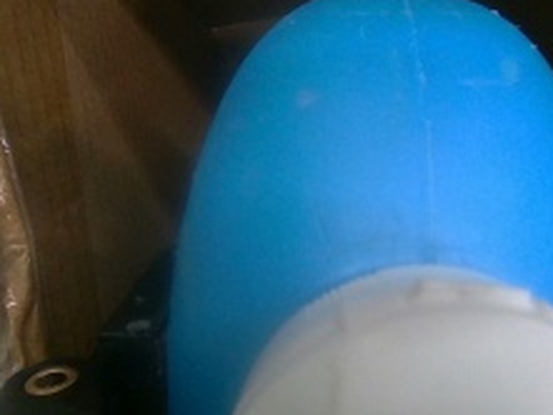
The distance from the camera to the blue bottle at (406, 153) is 7.7 centimetres.
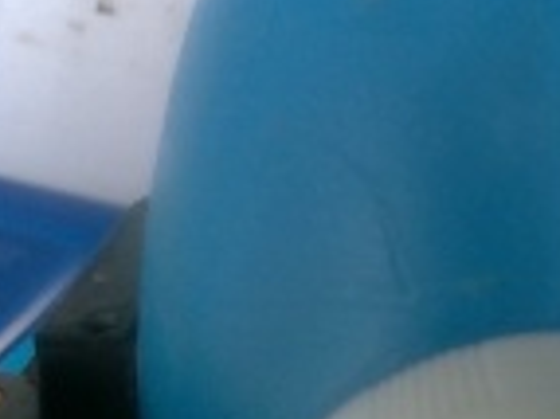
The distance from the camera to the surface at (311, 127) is 6.9 centimetres.
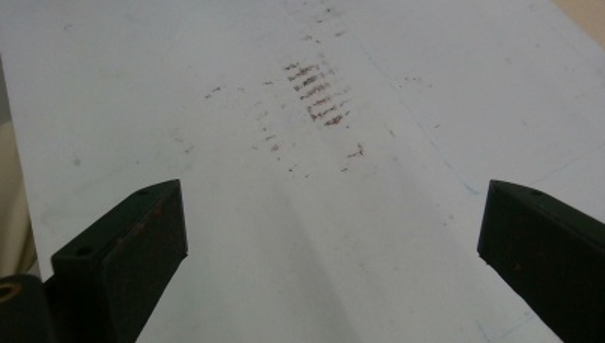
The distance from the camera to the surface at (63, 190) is 24.6 centimetres.
